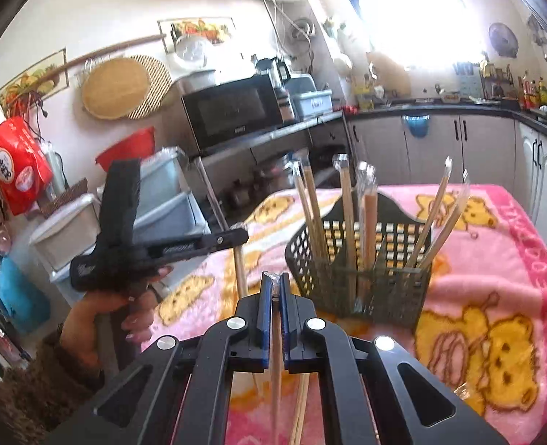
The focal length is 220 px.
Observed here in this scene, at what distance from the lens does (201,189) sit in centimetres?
102.2

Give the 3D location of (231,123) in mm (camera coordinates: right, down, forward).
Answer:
(-176, -411, 848)

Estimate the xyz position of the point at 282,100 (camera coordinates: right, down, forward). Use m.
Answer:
(0.051, -0.666, 1.095)

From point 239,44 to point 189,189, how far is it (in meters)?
1.192

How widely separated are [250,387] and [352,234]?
239 mm

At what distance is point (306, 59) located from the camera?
60.44 inches

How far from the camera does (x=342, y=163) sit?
25.2 centimetres

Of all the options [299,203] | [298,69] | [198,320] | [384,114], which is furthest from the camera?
[298,69]

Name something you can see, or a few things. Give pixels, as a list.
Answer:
- dark mesh basket (363, 276)
- pink bear blanket (494, 276)

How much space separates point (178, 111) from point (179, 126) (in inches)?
2.78

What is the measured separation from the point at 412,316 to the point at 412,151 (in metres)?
1.413

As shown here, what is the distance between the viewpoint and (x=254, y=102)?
0.858 meters

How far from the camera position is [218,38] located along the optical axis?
3.603ft

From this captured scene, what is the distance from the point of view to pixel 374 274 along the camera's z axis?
0.216 m

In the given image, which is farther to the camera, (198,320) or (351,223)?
(198,320)

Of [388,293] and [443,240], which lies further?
[388,293]

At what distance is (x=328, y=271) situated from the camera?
0.826 feet

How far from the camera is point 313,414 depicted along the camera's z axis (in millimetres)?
174
